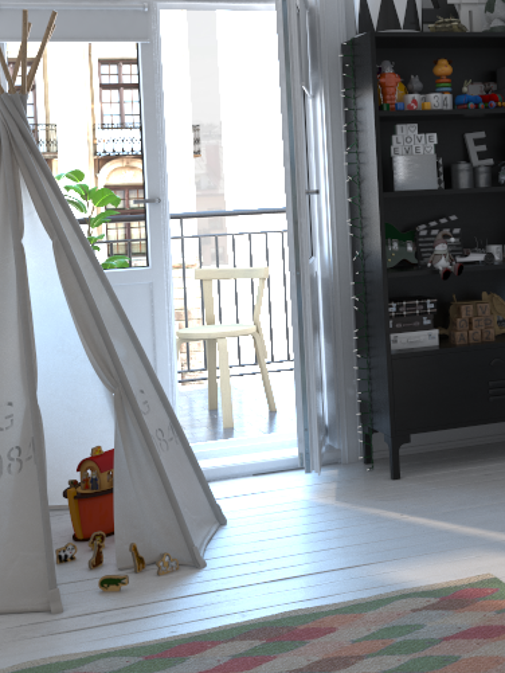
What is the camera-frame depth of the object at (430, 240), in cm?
482.3
